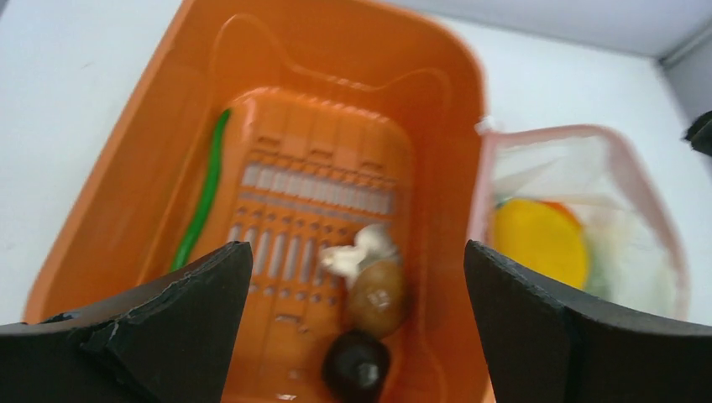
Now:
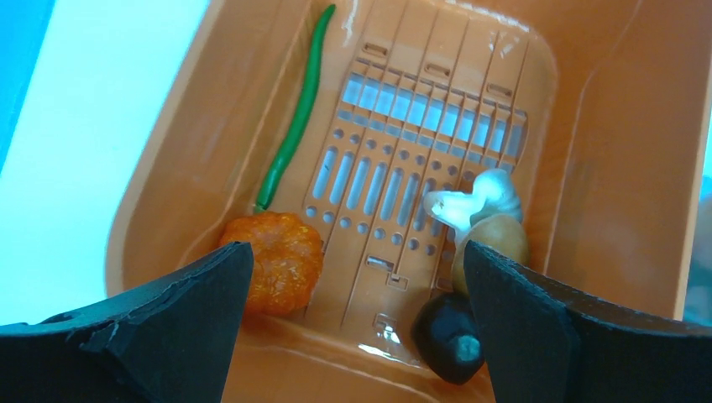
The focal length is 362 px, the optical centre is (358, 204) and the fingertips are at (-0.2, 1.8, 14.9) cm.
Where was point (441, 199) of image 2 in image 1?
[330, 253]
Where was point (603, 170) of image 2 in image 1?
[448, 214]
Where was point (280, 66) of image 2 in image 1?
[184, 159]
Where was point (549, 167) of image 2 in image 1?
[417, 219]
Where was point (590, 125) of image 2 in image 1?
[437, 184]
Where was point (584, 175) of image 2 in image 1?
[439, 220]
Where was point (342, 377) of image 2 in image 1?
out of view
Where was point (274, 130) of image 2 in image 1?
[181, 212]
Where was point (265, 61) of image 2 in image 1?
[171, 156]
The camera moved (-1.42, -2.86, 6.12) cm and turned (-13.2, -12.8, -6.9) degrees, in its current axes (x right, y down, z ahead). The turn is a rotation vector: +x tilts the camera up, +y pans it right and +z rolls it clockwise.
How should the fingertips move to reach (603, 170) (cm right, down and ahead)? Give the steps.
In image 1: (448, 214)
Lens distortion: too large to triangulate
Depth: about 25.9 cm
Right of the camera: about 17.9 cm
Down from the camera: about -2.5 cm
Offset = (right, down, depth) - fingertips = (17.9, -2.5, 25.9) - (-0.2, 1.8, 14.9) = (18.1, -4.3, 11.0) cm
Between the fingers? no
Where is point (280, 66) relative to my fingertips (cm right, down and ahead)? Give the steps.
In image 1: (184, 159)
Lens distortion: small
With the camera's turn undone = (184, 159) rotated by (13.2, 12.8, 6.9) degrees = (279, 61)
Disparity in y = 61 - 66 = -5 px, too small to triangulate
Depth: about 31.0 cm
Right of the camera = (x - centre x) * depth / focal length = (280 - 358) * 31.0 / 362 = -6.7 cm
Down from the camera = (y - centre y) * depth / focal length = (66 - 204) * 31.0 / 362 = -11.8 cm
Offset = (right, down, depth) - fingertips = (-6.7, -11.8, 31.0) - (-0.2, 1.8, 14.9) = (-6.5, -13.6, 16.1) cm
Between the fingers? no
